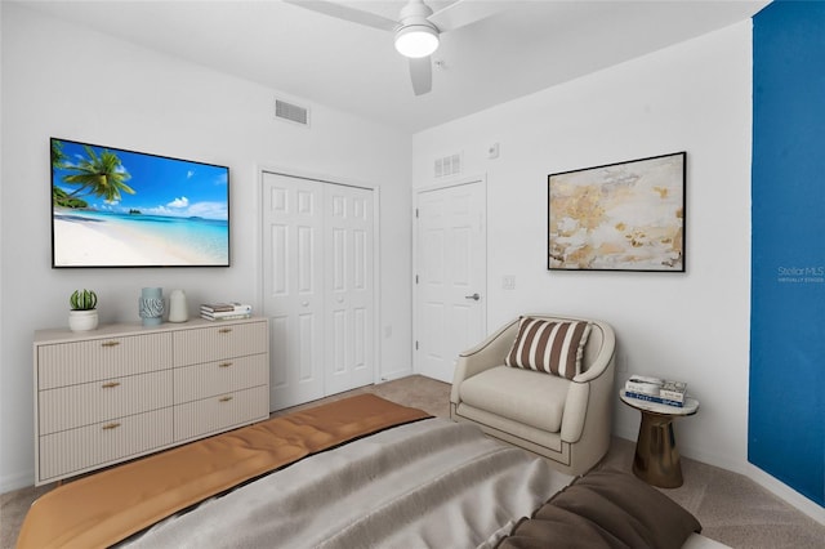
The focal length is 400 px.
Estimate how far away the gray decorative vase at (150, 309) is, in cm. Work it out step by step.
Endpoints: (151, 287), (151, 326)
Real size ≈ 25.3 cm
Apparent size = 326 − 287 = 39 px
Depth = focal length × real size ÷ apparent size = 400 × 25.3 ÷ 39 = 259.5 cm
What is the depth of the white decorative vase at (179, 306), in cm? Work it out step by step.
Endpoints: (178, 289), (178, 323)
Real size ≈ 23.5 cm
Apparent size = 323 − 289 = 34 px
Depth = focal length × real size ÷ apparent size = 400 × 23.5 ÷ 34 = 276.5 cm
